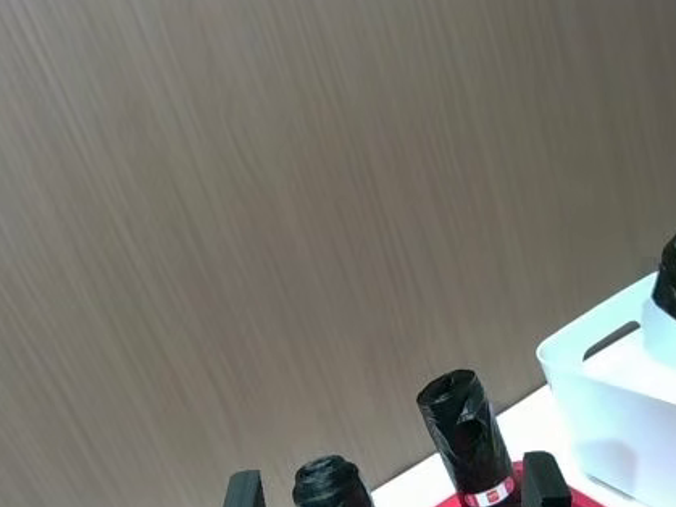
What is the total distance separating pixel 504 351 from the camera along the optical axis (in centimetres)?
64.7

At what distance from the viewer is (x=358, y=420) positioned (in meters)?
0.587

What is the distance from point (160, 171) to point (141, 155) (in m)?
0.018

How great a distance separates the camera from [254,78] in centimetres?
52.0

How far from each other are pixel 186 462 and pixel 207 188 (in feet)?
0.743

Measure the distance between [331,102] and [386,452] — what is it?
329 mm

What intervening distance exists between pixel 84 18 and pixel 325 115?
0.639 ft

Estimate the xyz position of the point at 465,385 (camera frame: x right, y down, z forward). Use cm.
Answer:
(8.0, 8.3, 39.5)

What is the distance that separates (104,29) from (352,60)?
0.649 ft

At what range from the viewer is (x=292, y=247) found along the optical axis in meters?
0.546

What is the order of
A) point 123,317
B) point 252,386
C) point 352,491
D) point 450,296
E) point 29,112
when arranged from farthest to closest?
point 450,296
point 252,386
point 123,317
point 29,112
point 352,491

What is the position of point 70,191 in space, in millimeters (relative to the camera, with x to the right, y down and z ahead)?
(-196, -45, 476)

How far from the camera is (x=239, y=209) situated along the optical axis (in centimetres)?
52.5

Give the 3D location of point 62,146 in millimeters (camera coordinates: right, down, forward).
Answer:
(-200, -77, 471)

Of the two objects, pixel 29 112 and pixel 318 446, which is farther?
pixel 318 446

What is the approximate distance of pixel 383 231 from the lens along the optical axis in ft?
1.896

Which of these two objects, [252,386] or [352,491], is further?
[252,386]

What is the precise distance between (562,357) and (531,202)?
0.594 feet

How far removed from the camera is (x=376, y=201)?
572mm

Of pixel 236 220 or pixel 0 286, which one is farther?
pixel 236 220

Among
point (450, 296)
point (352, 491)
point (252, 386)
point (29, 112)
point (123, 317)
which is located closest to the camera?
point (352, 491)

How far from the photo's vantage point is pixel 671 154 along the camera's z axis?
0.709 metres

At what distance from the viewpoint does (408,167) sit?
0.582m
